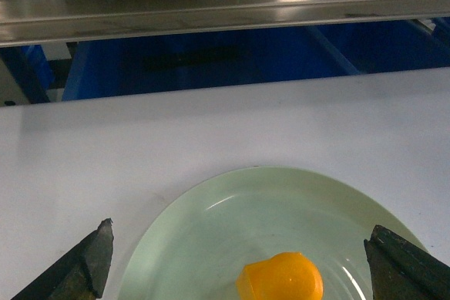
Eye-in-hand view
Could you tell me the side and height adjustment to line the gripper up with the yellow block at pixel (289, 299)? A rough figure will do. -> I'd say 24 mm to the right and 42 mm down.
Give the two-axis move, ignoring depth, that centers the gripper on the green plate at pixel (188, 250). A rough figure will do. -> It needs 22 mm to the left and 70 mm down.
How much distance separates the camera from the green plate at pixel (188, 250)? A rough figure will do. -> 192 mm or so.
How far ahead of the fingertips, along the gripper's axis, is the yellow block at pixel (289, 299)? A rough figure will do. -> About 9 mm.
